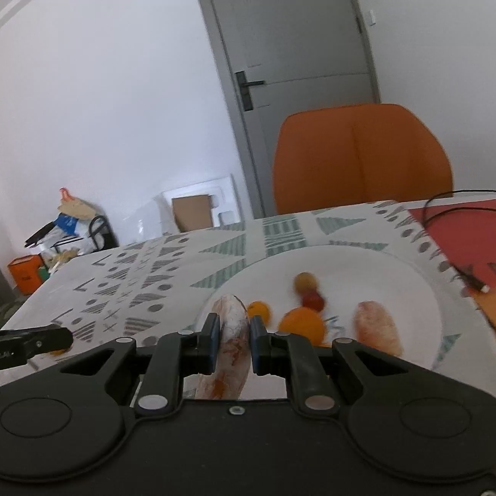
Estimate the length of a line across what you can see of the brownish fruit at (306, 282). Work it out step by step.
Physical size ~ 2.4 cm
Edges: (293, 286), (316, 279)
Apparent size = sqrt((316 - 293)**2 + (286 - 279)**2) = 24 px
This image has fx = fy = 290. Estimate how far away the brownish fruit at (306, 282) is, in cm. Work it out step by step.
Distance = focal length * physical size / apparent size = 290 * 2.4 / 24 = 29.0 cm
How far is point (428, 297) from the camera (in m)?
0.198
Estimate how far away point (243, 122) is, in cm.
150.4
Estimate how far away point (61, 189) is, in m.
1.764
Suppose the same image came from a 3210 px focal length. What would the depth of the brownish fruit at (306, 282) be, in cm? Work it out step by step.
Distance = focal length * physical size / apparent size = 3210 * 2.4 / 24 = 321.0 cm
